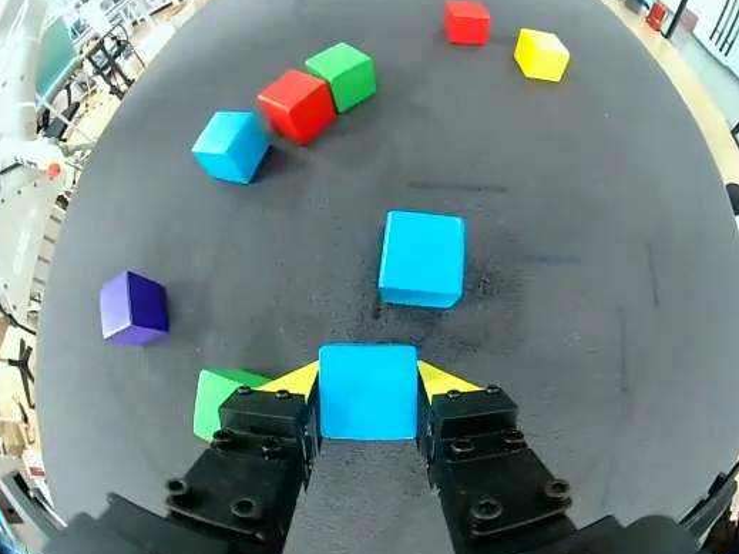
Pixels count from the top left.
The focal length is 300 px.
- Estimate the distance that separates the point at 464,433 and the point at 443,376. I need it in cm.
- Roughly 2.4 cm in a straight line.
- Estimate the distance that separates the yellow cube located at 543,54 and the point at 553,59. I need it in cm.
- Roughly 0.9 cm in a straight line.
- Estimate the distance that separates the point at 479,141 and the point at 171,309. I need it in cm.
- Roughly 19.9 cm in a straight line.
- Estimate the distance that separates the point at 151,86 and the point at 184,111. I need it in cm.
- Roughly 11.8 cm in a straight line.
